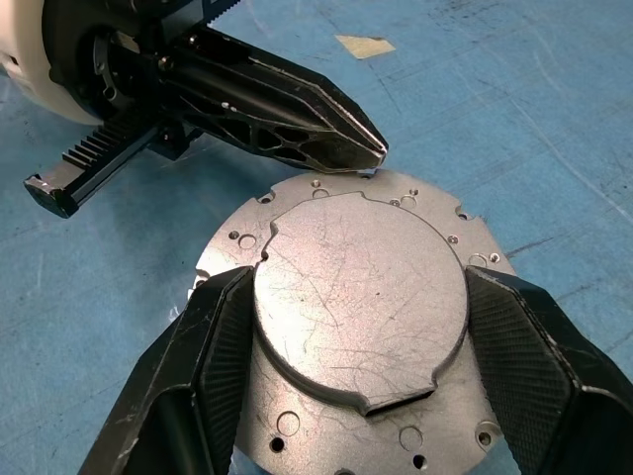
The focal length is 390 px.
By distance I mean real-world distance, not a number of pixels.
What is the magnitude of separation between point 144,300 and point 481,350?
11.0 centimetres

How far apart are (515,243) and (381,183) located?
0.065 metres

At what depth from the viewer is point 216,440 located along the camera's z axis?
0.224 feet

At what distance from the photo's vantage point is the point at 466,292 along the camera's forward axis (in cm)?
9.4

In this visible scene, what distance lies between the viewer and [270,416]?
3.34 inches

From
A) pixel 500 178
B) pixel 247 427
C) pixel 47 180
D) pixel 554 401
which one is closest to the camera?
pixel 554 401

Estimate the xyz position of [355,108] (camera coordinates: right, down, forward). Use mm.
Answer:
(13, -40, 118)

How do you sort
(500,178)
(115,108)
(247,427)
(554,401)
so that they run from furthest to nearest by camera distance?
(500,178), (115,108), (247,427), (554,401)

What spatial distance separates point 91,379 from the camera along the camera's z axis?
0.125 m

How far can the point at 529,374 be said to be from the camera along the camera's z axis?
71 mm

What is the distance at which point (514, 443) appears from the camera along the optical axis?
0.075 m

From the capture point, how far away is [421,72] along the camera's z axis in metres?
0.203

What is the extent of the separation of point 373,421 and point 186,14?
0.119 meters

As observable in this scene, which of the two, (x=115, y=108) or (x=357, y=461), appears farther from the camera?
(x=115, y=108)

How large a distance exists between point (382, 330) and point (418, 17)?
21.3 cm

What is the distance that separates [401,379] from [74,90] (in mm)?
123

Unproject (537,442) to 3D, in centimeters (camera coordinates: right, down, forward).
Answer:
(3.9, 3.5, 6.8)

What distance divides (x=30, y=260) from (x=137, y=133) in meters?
0.071

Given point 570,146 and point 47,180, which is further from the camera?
point 570,146

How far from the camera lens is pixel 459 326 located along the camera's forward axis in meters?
0.090

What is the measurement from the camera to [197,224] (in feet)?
0.512

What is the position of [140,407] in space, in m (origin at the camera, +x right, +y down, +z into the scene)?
(-0.026, 0.025, 0.058)

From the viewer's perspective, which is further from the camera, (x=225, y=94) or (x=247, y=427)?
(x=225, y=94)
